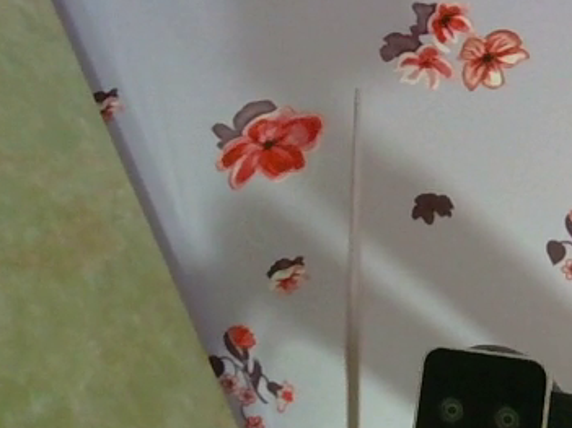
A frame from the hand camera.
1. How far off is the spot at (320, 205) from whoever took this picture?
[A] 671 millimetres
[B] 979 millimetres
A
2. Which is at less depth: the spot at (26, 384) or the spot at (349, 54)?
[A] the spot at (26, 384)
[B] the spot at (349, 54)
A
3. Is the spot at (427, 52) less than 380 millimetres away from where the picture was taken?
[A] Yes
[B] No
B
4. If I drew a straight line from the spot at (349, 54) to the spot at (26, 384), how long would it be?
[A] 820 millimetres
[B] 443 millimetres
B
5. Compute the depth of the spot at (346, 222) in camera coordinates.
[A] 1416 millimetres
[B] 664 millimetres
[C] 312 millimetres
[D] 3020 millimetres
B
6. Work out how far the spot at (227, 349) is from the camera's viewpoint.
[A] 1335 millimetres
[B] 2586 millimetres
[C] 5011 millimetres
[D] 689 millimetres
D
